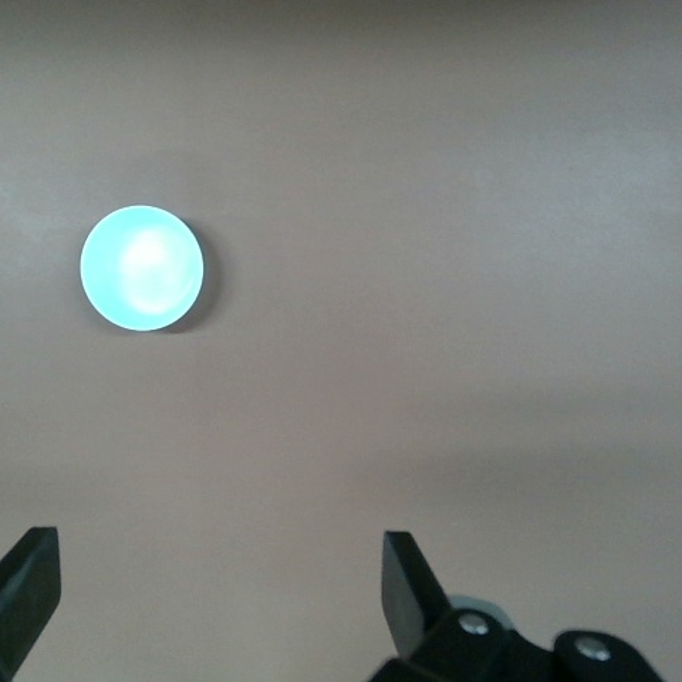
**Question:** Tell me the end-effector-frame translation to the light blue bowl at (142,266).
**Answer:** 10.7 cm left, then 9.1 cm up, then 41.3 cm forward.

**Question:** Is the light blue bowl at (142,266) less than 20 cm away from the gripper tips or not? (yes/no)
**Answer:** No.

